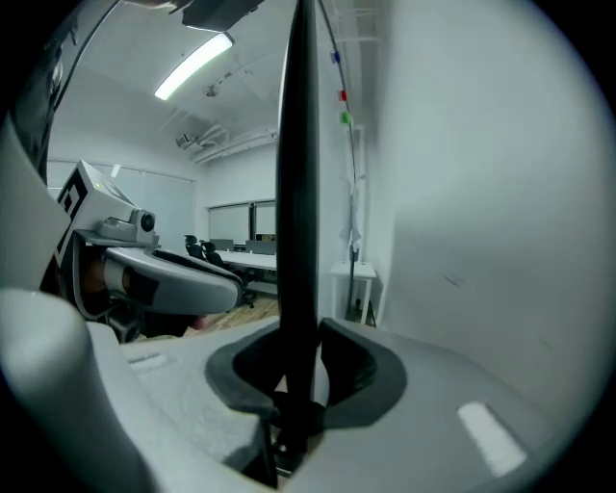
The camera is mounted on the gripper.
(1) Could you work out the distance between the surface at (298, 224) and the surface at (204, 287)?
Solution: 7.1cm
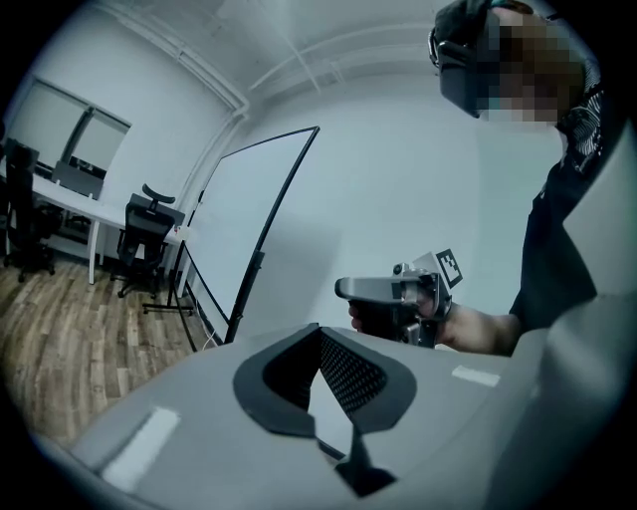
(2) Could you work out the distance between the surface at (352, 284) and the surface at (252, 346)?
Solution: 12.4cm
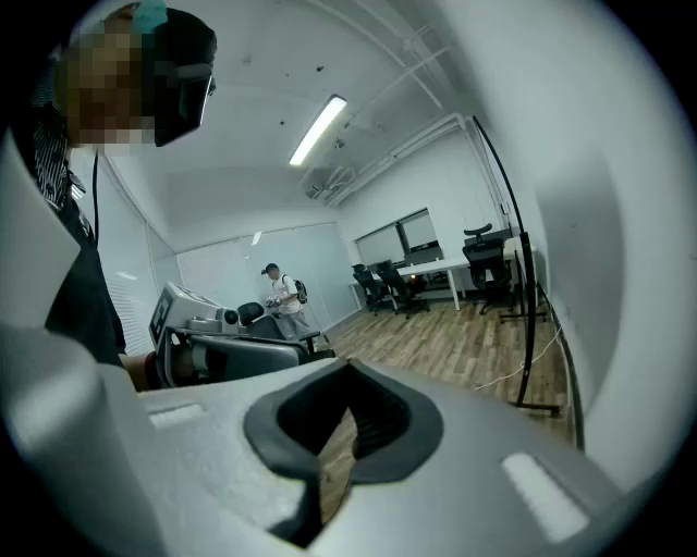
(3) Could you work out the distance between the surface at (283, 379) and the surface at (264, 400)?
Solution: 1.9cm
